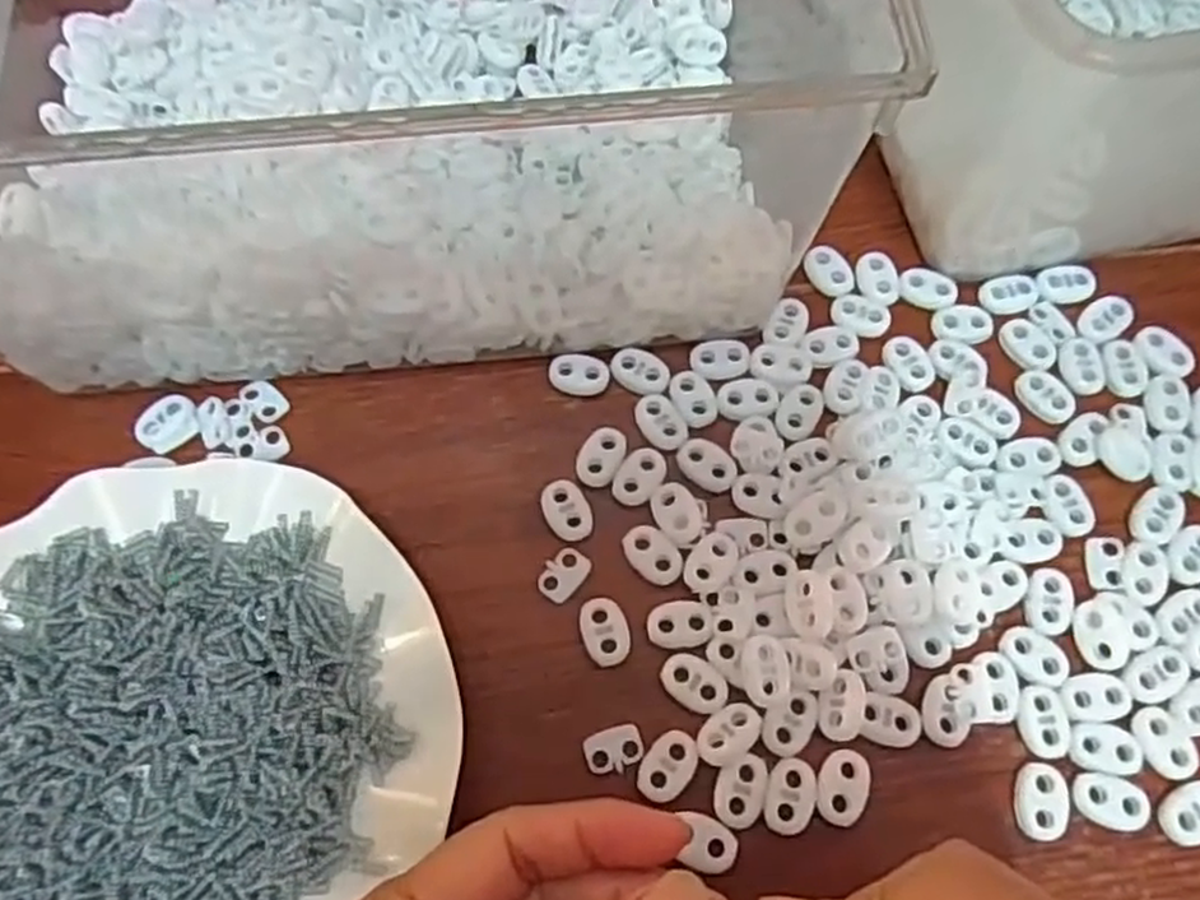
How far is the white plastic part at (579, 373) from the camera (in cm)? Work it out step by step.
Edge pixels: (547, 374), (610, 374)
Actual size ≈ 2.4 cm
Size in pixels = 610 − 547 = 63 px
Focal length ≈ 910 px
Distance from the camera = focal length × actual size / size in pixels = 910 × 2.4 / 63 = 34.7 cm
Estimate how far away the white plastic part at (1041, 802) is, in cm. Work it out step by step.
Edge pixels: (1041, 762), (1041, 842)
Actual size ≈ 2.5 cm
Size in pixels = 842 − 762 = 80 px
Distance from the camera = focal length × actual size / size in pixels = 910 × 2.5 / 80 = 28.4 cm
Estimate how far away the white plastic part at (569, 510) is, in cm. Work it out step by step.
Edge pixels: (567, 479), (567, 542)
Actual size ≈ 2.2 cm
Size in pixels = 542 − 479 = 63 px
Distance from the camera = focal length × actual size / size in pixels = 910 × 2.2 / 63 = 31.8 cm
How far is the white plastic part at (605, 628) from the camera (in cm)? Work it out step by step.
Edge pixels: (604, 597), (604, 668)
Actual size ≈ 2.4 cm
Size in pixels = 668 − 597 = 71 px
Distance from the camera = focal length × actual size / size in pixels = 910 × 2.4 / 71 = 30.8 cm
